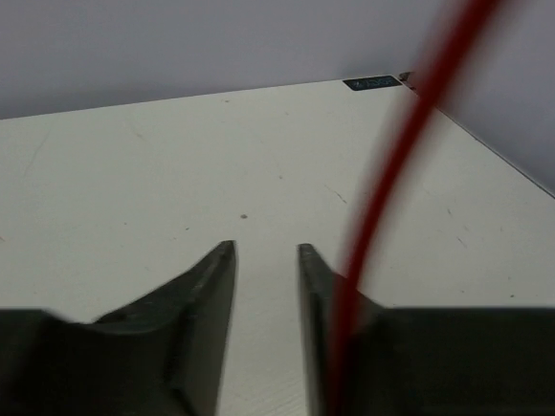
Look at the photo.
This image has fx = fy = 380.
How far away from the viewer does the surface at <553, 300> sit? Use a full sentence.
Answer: Along the camera's viewing axis, the surface at <553, 300> is 14.1 in out.
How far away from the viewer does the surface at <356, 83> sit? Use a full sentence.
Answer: Along the camera's viewing axis, the surface at <356, 83> is 23.9 in out.
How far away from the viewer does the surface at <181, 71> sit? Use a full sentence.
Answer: Along the camera's viewing axis, the surface at <181, 71> is 18.8 in out.
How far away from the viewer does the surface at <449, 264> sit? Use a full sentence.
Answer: Along the camera's viewing axis, the surface at <449, 264> is 14.5 in out.
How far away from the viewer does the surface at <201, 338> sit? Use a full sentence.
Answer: Along the camera's viewing axis, the surface at <201, 338> is 3.7 in out.
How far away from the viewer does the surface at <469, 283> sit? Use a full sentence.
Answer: Along the camera's viewing axis, the surface at <469, 283> is 14.0 in out.
